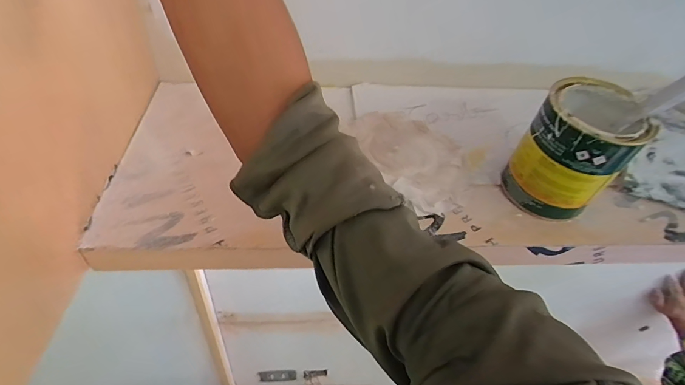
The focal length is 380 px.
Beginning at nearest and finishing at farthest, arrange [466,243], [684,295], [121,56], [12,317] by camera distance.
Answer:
[12,317], [466,243], [121,56], [684,295]

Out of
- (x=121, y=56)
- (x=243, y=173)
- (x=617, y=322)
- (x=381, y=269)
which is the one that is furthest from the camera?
(x=617, y=322)

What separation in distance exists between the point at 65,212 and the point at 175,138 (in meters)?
0.172

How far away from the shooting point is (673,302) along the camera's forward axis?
107.3 cm

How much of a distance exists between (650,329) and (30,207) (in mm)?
1591

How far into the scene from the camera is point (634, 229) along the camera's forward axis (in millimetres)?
464

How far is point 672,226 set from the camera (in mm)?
476

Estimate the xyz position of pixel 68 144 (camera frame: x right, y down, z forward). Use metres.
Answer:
(-0.267, -0.046, 0.370)

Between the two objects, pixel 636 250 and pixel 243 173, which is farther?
pixel 636 250

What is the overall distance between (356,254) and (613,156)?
0.306 m

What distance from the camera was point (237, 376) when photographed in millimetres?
1271

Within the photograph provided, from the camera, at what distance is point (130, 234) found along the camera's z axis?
1.307ft

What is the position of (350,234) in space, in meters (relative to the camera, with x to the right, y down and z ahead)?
(0.005, 0.026, 0.234)

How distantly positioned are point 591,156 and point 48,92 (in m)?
0.520

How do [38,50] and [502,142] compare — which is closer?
[38,50]

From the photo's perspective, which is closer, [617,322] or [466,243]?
[466,243]

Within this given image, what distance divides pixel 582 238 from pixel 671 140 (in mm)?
199

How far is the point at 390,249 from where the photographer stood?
0.752ft

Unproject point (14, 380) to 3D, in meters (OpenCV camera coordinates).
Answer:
(-0.253, 0.145, 0.293)

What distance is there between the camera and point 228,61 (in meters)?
0.265

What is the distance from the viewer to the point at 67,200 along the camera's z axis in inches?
14.39

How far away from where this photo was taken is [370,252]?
0.231 m

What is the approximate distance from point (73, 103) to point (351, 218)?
0.331 metres
